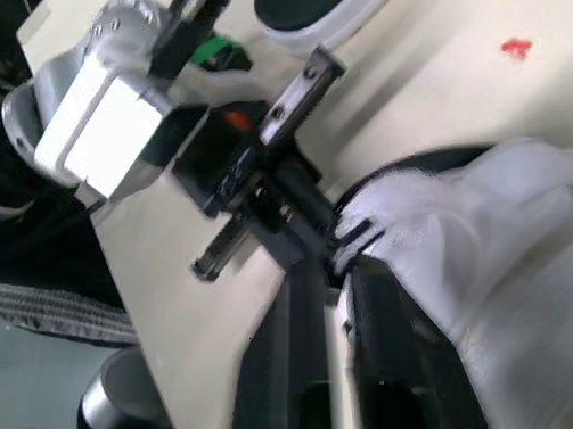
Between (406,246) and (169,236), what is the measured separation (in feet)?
0.65

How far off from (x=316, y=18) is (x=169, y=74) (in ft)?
0.45

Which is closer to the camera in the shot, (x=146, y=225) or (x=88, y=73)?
(x=88, y=73)

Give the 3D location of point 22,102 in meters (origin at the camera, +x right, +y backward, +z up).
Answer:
(-0.133, -0.231, 0.056)

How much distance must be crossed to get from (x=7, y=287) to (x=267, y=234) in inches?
27.06

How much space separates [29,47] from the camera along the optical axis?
0.54 meters

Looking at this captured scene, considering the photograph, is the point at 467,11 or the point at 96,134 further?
the point at 467,11

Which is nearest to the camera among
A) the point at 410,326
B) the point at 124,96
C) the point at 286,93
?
the point at 410,326

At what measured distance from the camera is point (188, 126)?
0.17 meters

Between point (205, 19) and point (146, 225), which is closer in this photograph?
point (205, 19)

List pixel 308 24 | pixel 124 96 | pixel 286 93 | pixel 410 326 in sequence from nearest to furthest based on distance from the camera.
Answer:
pixel 410 326 < pixel 124 96 < pixel 286 93 < pixel 308 24

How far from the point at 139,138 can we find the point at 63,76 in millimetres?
120

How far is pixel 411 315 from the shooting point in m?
0.07

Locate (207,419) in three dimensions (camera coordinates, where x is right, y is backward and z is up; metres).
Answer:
(-0.039, -0.221, -0.103)

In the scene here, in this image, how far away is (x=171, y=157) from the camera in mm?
182

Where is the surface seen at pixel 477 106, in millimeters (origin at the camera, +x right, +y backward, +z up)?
(82, -188, 46)

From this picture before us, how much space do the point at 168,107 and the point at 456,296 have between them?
0.10m

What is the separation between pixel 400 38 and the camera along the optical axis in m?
0.23

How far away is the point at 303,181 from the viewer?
189 mm

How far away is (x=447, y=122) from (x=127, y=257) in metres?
0.22

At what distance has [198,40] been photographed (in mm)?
144

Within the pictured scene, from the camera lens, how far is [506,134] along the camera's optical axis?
17.6cm

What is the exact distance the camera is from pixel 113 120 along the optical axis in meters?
0.14
